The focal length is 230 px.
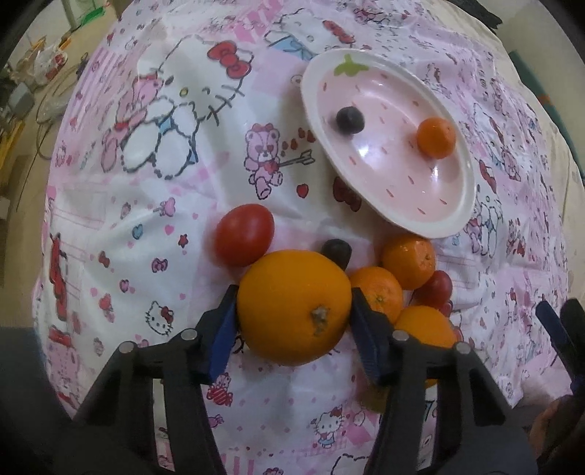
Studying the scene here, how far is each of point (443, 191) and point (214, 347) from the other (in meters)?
0.228

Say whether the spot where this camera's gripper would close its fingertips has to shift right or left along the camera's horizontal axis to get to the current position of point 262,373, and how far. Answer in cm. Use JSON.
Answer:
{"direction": "left", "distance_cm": 1.8}

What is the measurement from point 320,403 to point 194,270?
0.117 meters

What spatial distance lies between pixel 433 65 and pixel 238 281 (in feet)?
1.229

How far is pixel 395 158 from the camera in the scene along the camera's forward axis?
18.1 cm

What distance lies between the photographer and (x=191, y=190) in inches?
4.78

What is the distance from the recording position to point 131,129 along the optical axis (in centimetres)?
10.7

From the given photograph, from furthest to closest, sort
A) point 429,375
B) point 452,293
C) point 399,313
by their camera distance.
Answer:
point 452,293
point 399,313
point 429,375

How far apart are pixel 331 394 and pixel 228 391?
6.8 cm

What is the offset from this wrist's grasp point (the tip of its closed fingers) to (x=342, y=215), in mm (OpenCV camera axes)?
(34, -48, 24)

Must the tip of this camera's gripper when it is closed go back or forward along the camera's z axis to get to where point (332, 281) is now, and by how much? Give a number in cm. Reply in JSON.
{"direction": "back", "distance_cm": 3.1}

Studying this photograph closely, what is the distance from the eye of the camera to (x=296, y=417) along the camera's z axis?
0.110 m

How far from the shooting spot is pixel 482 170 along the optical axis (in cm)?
21.0

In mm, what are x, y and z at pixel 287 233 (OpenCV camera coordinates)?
(-4, 0, 142)

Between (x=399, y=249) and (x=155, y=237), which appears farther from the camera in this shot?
(x=399, y=249)

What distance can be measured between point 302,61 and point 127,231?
7.69 inches

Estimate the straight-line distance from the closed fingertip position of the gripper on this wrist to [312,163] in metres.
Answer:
0.089

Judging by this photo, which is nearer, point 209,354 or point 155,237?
point 209,354

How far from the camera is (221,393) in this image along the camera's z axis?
0.332 ft

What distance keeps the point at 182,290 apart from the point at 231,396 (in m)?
0.068

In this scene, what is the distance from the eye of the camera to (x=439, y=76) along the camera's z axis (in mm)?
229

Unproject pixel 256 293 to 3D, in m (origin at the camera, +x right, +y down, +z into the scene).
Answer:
(-0.017, 0.026, 0.096)

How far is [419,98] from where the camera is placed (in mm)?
195

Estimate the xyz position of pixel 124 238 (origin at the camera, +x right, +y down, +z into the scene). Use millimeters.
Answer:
(-95, 3, 100)

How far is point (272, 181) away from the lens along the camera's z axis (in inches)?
5.55

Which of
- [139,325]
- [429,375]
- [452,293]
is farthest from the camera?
[452,293]

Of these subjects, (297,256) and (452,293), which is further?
(452,293)
